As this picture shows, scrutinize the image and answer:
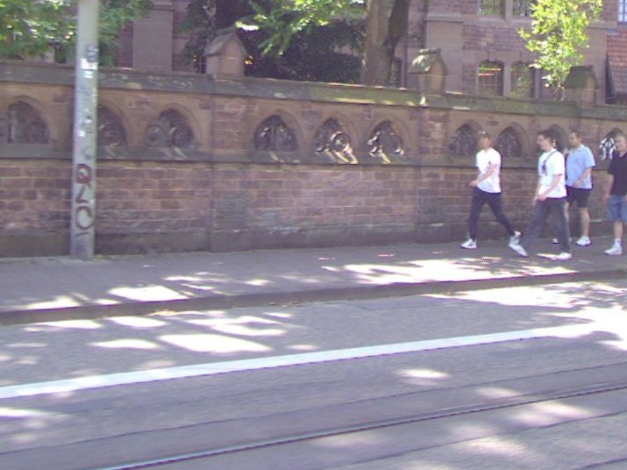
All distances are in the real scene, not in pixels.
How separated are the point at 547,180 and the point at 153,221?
5595 mm

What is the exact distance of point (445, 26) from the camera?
30.1 metres

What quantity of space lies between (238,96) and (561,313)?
16.9 ft

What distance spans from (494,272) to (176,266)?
3902mm

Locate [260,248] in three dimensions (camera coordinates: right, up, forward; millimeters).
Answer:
(-712, -161, 11484)

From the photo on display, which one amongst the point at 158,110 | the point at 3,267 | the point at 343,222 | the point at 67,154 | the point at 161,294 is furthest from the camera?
the point at 343,222

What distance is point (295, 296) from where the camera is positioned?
902 centimetres

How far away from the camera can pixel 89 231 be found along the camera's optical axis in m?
10.5

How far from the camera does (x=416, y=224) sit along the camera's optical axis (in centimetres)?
1322

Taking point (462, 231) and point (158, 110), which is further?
point (462, 231)

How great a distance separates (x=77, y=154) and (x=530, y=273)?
5795 millimetres

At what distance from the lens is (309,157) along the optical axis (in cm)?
1220

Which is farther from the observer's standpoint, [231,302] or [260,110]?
[260,110]

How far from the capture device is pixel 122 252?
35.0ft

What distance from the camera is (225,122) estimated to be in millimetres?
11336

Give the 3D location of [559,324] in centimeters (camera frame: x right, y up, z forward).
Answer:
(219, -75, 794)

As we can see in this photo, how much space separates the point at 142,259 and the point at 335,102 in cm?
389

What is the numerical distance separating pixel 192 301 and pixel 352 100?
4955 mm

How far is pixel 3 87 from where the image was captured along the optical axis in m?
9.83

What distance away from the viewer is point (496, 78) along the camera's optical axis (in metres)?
31.1

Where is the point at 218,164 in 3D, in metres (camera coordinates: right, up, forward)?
(-1.27, 0.91, 11.37)

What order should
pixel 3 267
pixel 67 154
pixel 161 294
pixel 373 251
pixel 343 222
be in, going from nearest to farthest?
pixel 161 294 → pixel 3 267 → pixel 67 154 → pixel 373 251 → pixel 343 222

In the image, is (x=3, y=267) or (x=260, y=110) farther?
(x=260, y=110)
